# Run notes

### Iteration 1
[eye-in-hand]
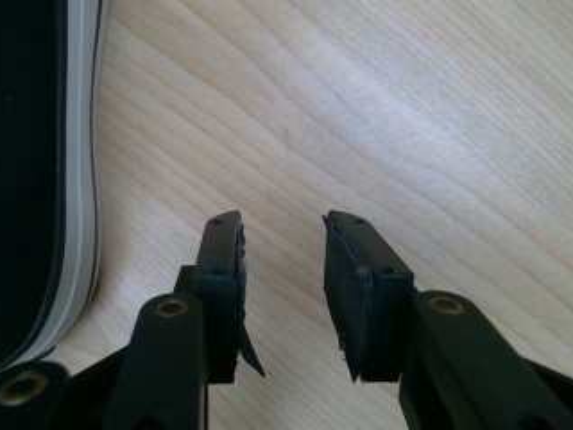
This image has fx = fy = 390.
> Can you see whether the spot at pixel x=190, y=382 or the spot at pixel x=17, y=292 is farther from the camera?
The spot at pixel x=17, y=292.
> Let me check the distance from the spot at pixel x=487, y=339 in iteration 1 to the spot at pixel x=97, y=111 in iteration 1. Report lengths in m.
Approx. 0.14 meters.

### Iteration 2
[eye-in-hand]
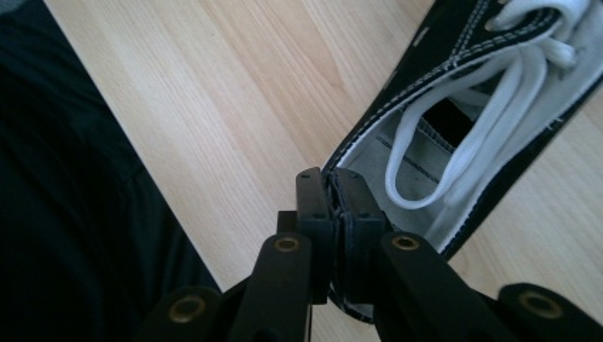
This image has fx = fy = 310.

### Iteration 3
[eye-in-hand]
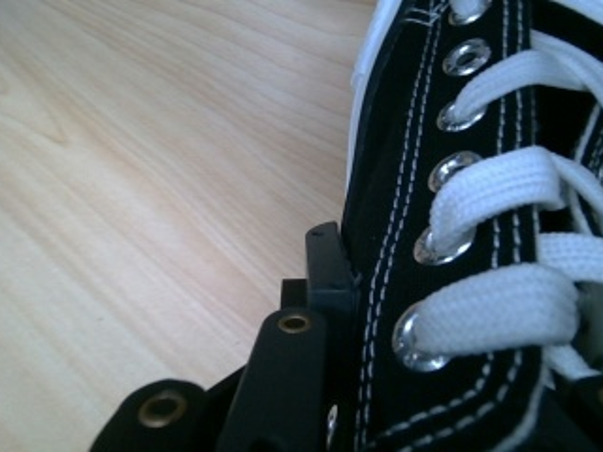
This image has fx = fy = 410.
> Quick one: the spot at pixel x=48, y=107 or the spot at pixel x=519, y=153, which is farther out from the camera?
The spot at pixel x=48, y=107.
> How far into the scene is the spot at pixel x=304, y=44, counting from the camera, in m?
Approx. 0.18 meters.
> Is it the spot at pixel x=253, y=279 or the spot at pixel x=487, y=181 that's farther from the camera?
The spot at pixel x=253, y=279.
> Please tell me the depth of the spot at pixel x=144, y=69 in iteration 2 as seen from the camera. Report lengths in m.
Approx. 0.19 meters.
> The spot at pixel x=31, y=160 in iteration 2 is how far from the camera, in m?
Approx. 0.22 meters.

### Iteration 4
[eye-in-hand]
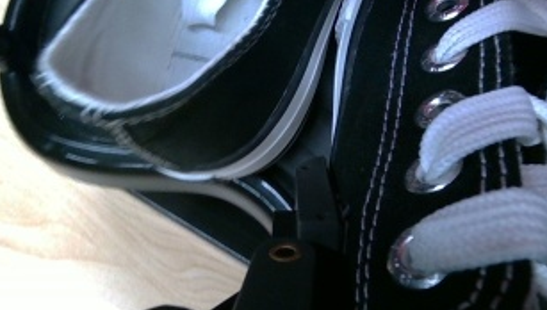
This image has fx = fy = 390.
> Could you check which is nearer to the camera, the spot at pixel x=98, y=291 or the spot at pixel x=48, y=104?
The spot at pixel x=48, y=104.
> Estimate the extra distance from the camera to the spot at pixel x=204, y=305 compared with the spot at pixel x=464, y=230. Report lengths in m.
Approx. 0.18 meters.
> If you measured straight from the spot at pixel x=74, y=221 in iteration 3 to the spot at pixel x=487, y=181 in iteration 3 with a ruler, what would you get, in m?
Approx. 0.17 meters.
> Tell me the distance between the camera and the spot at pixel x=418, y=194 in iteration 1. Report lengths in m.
Approx. 0.15 meters.
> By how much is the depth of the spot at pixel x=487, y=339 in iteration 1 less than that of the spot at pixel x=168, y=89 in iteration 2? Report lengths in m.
0.12 meters.
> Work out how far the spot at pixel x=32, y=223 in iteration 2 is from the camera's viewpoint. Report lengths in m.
Approx. 0.20 meters.
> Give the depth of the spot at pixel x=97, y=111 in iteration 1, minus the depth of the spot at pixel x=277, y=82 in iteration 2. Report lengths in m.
-0.04 meters.
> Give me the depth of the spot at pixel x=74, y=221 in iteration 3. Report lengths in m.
Approx. 0.18 meters.
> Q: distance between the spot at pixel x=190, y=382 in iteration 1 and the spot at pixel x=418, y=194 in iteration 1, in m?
Approx. 0.11 meters.
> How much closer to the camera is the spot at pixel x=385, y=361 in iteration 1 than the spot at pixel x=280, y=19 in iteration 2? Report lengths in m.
0.10 meters.
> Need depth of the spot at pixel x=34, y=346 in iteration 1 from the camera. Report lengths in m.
Approx. 0.11 meters.
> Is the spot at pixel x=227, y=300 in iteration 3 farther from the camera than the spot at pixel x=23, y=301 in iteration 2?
Nope.
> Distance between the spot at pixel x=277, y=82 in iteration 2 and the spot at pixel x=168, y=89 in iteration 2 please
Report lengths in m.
Approx. 0.07 meters.
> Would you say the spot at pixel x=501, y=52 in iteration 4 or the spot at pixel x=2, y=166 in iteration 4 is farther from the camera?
The spot at pixel x=2, y=166 in iteration 4.
